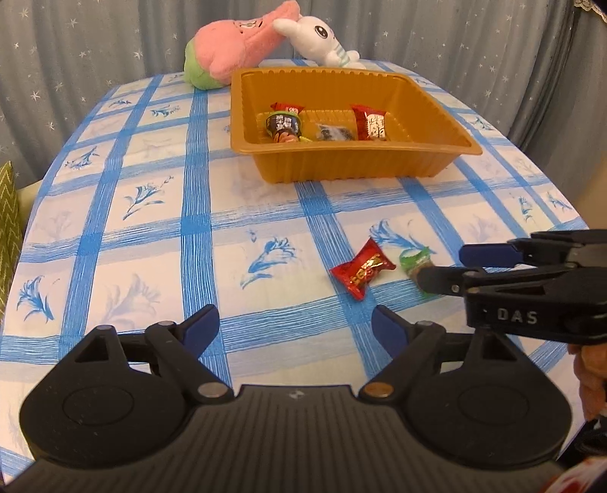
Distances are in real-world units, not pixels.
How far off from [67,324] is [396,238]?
1.009 ft

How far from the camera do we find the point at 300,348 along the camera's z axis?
18.5 centimetres

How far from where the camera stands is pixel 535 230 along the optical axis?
10.75 inches

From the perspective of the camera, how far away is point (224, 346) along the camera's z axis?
0.597 feet

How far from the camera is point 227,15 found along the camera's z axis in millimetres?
582

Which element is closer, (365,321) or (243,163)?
(365,321)

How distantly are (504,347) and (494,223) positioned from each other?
0.27 meters

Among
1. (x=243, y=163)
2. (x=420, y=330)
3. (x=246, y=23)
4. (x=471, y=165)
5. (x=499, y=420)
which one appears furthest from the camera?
(x=246, y=23)

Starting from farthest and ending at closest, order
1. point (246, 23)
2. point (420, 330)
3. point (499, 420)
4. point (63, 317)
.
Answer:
1. point (246, 23)
2. point (63, 317)
3. point (420, 330)
4. point (499, 420)

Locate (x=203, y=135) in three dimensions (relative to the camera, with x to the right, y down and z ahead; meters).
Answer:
(-0.125, -0.141, 0.352)

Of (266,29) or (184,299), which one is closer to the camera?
(184,299)

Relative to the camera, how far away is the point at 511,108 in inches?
34.20

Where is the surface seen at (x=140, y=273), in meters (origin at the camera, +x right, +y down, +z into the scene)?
(-0.132, 0.029, 0.214)

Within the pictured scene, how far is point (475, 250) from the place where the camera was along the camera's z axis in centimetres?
19.7

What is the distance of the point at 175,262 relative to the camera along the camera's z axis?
0.22 m

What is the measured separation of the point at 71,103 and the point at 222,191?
0.71 metres

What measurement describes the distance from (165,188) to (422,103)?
357 millimetres

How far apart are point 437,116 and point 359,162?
0.16 m

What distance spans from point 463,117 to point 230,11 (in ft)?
2.15

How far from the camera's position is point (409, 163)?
0.28 meters

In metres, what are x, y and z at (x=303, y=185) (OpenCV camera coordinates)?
(0.008, -0.057, 0.294)

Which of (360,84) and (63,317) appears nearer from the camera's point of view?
(63,317)

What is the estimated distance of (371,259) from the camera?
216 mm
